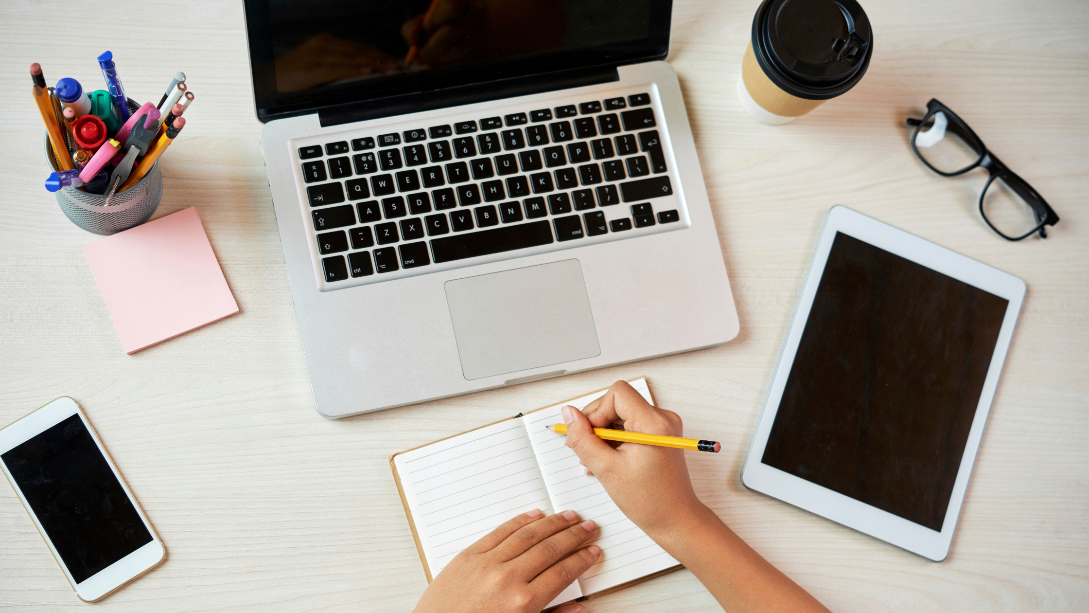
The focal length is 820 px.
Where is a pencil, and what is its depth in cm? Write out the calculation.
Location: (648, 439)
Endpoints: (548, 425), (720, 447)
Size in pixels = √((720 − 548)² + (447 − 425)²) = 173 px
Real size ≈ 12.0 cm
Depth = focal length × real size ÷ size in pixels = 820 × 12.0 ÷ 173 = 56.9 cm
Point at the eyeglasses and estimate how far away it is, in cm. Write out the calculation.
Location: (969, 154)
Endpoints: (908, 118), (1046, 237)
Size in pixels = √((1046 − 908)² + (237 − 118)²) = 182 px
Real size ≈ 15.7 cm
Depth = focal length × real size ÷ size in pixels = 820 × 15.7 ÷ 182 = 70.7 cm
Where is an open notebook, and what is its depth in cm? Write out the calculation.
Location: (516, 487)
Endpoints: (390, 462), (675, 561)
Size in pixels = √((675 − 390)² + (561 − 462)²) = 302 px
Real size ≈ 22.4 cm
Depth = focal length × real size ÷ size in pixels = 820 × 22.4 ÷ 302 = 60.8 cm
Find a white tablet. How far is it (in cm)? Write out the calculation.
Location: (886, 383)
Endpoints: (853, 527), (915, 236)
Size in pixels = √((915 − 853)² + (527 − 236)²) = 298 px
Real size ≈ 23.6 cm
Depth = focal length × real size ÷ size in pixels = 820 × 23.6 ÷ 298 = 64.9 cm
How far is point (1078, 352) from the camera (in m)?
0.686
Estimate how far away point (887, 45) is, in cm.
71.5
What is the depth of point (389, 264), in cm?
60.1
